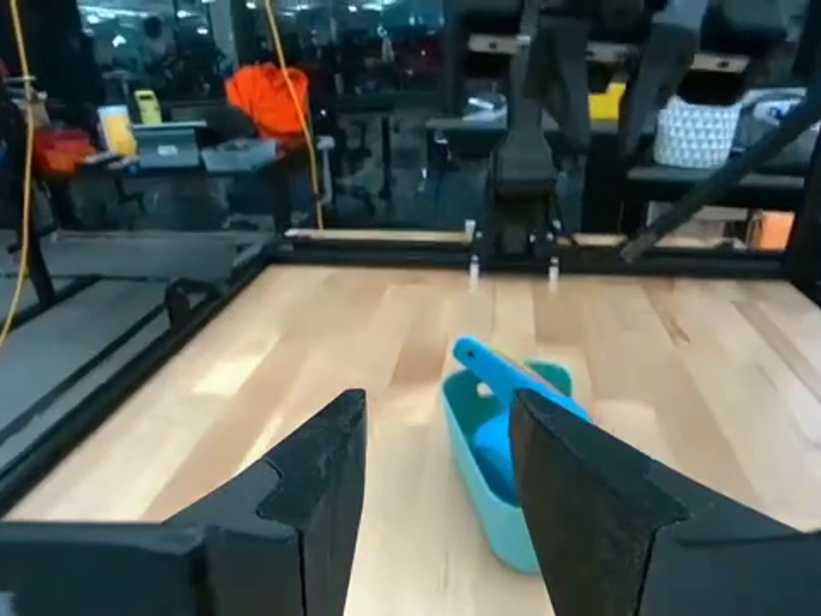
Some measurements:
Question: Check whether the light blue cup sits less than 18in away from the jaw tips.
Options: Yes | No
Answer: Yes

